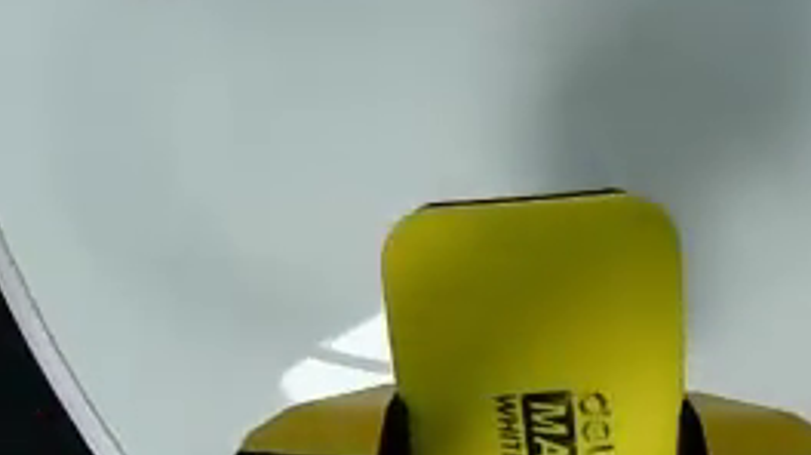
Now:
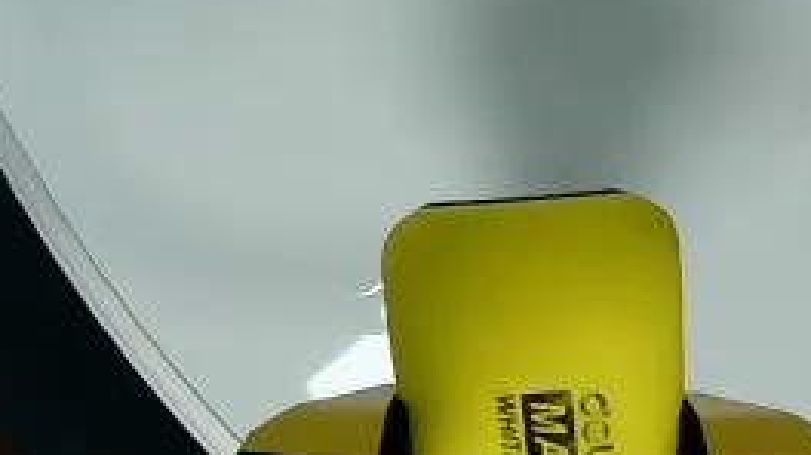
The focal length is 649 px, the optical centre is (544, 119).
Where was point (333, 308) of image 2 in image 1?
[105, 171]
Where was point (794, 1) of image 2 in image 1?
out of view
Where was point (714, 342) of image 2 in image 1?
hidden
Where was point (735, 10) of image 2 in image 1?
out of view
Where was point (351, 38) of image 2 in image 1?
out of view
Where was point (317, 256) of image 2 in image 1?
[101, 121]
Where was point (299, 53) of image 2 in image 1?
out of view
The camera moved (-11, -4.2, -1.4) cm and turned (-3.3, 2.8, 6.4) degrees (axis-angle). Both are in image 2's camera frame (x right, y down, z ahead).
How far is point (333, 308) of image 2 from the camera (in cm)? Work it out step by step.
In image 1: (105, 171)
Lens distortion: too large to triangulate
Depth by eye: about 23.0 cm
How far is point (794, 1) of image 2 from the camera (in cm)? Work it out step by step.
In image 1: out of view, so can't triangulate
Depth by eye: about 24.6 cm
